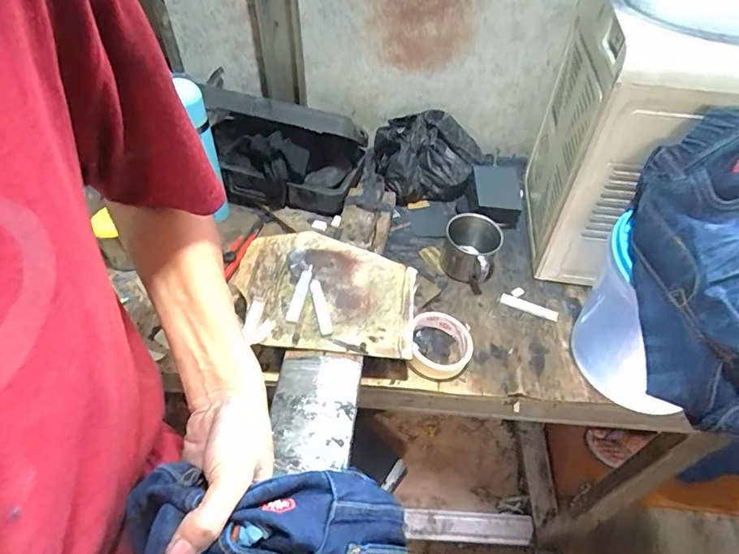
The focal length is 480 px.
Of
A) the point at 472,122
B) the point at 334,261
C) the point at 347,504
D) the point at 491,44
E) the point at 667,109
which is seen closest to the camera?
the point at 347,504

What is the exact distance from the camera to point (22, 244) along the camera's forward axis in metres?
0.212

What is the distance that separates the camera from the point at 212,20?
0.895 m

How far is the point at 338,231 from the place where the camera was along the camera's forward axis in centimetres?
75.1

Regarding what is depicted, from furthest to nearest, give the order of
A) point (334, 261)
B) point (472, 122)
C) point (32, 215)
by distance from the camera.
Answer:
point (472, 122)
point (334, 261)
point (32, 215)

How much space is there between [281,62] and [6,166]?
82.8 cm

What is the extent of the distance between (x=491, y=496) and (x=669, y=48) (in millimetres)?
1201

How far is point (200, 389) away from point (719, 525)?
162.7 cm

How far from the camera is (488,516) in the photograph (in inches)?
49.40

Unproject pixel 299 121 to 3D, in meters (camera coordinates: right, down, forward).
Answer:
(-0.109, -0.241, 0.736)

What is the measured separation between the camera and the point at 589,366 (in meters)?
0.646

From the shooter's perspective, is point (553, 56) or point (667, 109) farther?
point (553, 56)

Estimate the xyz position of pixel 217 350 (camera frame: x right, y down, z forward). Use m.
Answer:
(-0.123, 0.059, 0.384)

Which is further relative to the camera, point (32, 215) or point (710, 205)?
point (710, 205)

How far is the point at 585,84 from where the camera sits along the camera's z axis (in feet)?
2.031

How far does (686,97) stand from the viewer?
51.9 cm

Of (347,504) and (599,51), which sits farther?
(599,51)

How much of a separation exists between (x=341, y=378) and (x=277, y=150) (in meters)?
0.386

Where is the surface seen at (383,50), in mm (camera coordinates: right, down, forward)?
(27, -432, 908)

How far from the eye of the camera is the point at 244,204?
2.733 feet

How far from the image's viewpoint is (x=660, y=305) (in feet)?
1.520

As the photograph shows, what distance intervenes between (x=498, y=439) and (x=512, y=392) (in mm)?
874

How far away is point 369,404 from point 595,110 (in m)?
0.476
